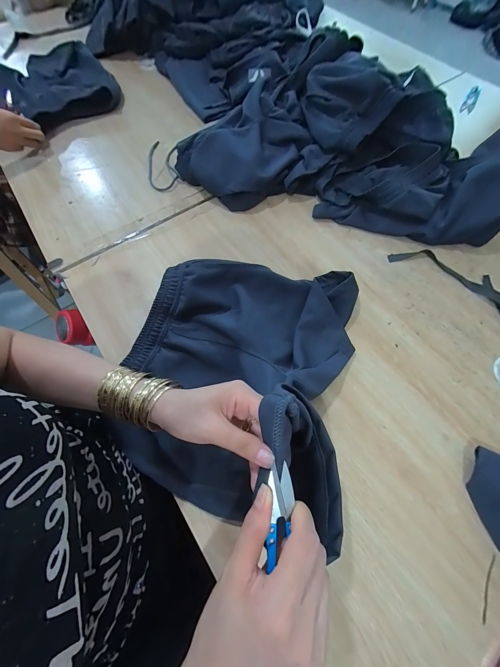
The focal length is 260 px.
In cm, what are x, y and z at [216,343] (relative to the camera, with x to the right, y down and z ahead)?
(-5.1, 1.5, 39.6)

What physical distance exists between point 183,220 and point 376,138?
0.423m

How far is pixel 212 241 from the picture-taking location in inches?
19.91

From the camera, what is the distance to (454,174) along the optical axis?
1.620 feet

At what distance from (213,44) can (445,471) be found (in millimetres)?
1166

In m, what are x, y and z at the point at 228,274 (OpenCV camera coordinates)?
(-0.035, -0.097, 0.431)

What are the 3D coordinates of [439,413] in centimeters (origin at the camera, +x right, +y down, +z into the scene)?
(27.1, 11.4, 37.0)

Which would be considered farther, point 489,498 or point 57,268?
point 57,268

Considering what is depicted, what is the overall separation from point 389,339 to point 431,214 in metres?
0.253

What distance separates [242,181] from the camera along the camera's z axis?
50.4 cm

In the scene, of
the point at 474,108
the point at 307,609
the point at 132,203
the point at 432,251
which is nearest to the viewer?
the point at 307,609

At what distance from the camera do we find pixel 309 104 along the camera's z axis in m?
0.556

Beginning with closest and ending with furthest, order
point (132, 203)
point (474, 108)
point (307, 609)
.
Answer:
point (307, 609) → point (132, 203) → point (474, 108)

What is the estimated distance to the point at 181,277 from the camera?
42.1cm

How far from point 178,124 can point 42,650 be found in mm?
941

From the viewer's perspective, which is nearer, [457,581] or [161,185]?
[457,581]

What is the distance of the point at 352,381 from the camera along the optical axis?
38.8cm

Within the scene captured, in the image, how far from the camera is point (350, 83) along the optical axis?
494mm

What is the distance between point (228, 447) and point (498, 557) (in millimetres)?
360

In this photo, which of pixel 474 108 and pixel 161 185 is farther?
pixel 474 108

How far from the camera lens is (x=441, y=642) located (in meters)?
0.275

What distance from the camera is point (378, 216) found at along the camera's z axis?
0.500 m

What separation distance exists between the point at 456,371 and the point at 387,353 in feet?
0.339
